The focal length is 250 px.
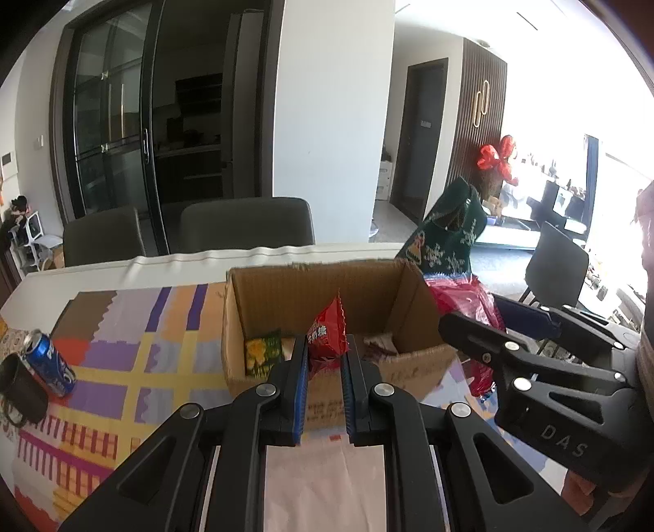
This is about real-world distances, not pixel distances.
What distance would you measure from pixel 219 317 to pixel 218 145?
3.036 meters

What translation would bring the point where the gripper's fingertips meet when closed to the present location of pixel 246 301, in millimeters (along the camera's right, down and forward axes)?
(-98, -5, 175)

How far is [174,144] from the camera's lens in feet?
8.642

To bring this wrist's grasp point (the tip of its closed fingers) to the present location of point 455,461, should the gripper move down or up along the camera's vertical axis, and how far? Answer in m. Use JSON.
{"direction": "down", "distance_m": 0.018}

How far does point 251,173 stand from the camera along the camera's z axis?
1.384 metres

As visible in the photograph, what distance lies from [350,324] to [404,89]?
3.598 meters

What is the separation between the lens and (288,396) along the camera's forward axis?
7.9 centimetres

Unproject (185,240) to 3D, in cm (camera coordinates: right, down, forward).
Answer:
(-37.4, -10.1, 60.2)

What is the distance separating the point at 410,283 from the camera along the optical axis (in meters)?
0.324

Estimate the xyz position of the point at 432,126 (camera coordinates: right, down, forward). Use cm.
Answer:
(134.8, -188.5, 250.6)

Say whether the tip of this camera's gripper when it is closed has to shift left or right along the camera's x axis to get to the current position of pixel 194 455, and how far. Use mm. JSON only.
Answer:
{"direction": "left", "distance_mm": 37}

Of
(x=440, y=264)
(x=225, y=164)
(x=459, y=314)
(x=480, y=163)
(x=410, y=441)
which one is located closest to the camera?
(x=410, y=441)

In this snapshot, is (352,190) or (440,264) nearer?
(440,264)

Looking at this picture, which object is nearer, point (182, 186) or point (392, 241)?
point (392, 241)

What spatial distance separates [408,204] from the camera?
10.635 ft

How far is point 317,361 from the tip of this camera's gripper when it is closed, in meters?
0.024

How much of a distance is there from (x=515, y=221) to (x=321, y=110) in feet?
8.823

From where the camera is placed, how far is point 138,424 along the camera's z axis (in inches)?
9.01

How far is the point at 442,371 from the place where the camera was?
0.242 m

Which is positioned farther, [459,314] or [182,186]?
[182,186]

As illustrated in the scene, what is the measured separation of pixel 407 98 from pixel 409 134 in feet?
1.793

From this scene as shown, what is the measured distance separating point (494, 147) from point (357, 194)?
6.485ft

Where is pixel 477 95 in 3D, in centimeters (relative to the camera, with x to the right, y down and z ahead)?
(148.7, -177.1, 160.8)

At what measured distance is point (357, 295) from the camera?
1.120 feet

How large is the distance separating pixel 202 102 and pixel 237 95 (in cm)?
219.0

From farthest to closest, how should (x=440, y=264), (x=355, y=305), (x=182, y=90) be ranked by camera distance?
(x=182, y=90), (x=440, y=264), (x=355, y=305)

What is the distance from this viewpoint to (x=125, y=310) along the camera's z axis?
1.311 ft
